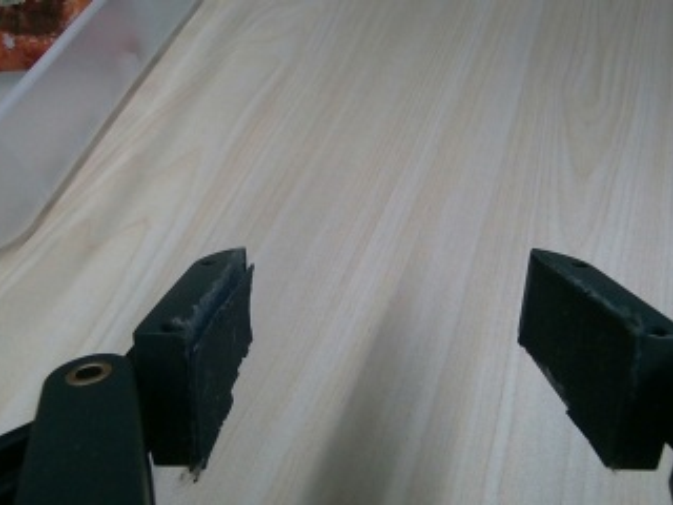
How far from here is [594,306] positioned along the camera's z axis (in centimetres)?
7.7

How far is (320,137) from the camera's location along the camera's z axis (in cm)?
21.4

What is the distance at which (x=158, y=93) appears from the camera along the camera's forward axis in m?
0.226

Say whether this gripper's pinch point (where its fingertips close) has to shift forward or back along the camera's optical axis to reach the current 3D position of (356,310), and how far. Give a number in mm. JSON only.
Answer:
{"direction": "forward", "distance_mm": 57}

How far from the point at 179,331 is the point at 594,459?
143 millimetres

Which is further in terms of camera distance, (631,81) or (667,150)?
(631,81)

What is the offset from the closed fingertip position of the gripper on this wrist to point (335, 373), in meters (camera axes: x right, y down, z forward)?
(-0.013, 0.034, 0.045)

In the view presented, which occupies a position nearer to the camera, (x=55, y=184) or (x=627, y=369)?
(x=627, y=369)

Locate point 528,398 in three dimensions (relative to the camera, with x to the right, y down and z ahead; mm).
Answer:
(66, 50, 155)

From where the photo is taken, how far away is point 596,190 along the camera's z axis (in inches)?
7.97

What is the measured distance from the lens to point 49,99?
0.538 ft

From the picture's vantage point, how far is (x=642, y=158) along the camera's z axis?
21.3cm

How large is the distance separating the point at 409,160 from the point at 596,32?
0.158 m

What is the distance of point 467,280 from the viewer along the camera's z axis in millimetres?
178

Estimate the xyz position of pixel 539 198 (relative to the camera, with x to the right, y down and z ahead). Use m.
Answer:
(0.090, -0.024, 0.199)

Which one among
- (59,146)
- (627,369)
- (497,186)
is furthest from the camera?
(497,186)

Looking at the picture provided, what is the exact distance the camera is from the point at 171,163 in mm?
204

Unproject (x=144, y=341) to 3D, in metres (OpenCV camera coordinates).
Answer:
(-0.028, 0.013, 0.067)

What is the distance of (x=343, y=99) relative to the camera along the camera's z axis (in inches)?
8.95

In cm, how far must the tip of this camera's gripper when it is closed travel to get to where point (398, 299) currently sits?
6.1

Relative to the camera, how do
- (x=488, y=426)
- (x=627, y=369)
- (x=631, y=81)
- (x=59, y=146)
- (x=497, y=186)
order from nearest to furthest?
(x=627, y=369)
(x=488, y=426)
(x=59, y=146)
(x=497, y=186)
(x=631, y=81)

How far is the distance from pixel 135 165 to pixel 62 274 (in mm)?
57

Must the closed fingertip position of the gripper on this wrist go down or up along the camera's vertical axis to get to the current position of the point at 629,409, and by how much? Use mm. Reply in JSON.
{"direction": "down", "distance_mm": 17}

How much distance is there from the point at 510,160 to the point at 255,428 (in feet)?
0.519

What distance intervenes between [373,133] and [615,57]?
6.02 inches

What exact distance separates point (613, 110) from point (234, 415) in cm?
23.0

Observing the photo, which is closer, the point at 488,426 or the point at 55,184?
the point at 488,426
